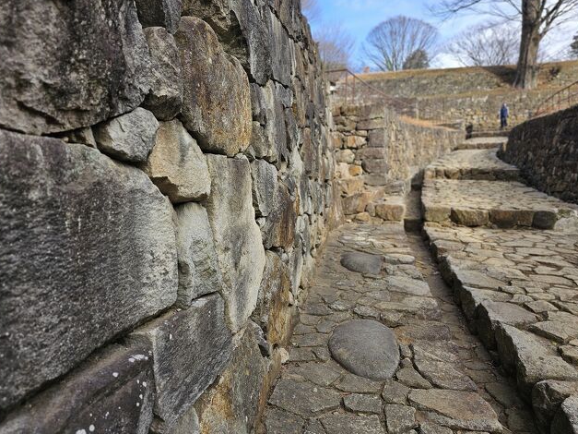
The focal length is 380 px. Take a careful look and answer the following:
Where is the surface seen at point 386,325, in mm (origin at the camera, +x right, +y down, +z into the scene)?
(746, 827, 2875)

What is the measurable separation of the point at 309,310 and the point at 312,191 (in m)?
1.33

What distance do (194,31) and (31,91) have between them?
71 centimetres

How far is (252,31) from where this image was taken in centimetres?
176

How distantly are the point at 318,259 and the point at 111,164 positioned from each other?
3538 millimetres

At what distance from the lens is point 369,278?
381cm

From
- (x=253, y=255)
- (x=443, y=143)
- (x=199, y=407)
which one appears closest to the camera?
(x=199, y=407)

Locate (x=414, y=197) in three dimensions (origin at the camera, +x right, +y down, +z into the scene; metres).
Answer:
(3.09, -0.49, 9.28)

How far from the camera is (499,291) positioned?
326 centimetres

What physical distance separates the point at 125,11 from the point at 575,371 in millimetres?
2652

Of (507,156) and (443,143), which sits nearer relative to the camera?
(507,156)

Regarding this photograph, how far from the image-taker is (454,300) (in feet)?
11.7

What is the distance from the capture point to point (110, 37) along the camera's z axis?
0.80 metres

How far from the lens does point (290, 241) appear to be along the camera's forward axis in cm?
264

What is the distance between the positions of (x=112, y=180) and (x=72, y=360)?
1.22 feet

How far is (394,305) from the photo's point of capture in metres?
3.18

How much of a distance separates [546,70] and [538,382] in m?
29.3

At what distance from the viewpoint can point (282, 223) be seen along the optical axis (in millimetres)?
2373

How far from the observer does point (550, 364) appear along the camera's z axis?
7.02ft

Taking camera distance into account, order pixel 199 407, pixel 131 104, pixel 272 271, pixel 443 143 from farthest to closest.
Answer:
pixel 443 143 > pixel 272 271 > pixel 199 407 > pixel 131 104

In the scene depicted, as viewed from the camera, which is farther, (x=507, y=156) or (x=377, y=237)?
(x=507, y=156)

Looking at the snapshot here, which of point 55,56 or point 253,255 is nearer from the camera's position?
point 55,56

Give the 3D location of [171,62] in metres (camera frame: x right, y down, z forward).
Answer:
(-0.33, -0.43, 1.05)
